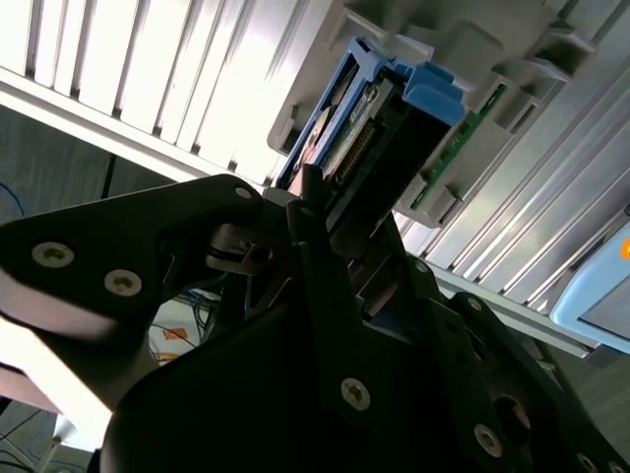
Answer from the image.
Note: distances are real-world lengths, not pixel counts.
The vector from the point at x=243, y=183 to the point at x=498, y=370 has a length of 9cm.
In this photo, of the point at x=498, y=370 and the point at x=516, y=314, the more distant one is the point at x=516, y=314.
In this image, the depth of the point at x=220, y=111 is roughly 37cm.
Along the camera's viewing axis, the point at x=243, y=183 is 11cm out.
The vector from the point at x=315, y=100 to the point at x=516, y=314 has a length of 37cm.
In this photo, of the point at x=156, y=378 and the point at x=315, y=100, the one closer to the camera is the point at x=156, y=378.
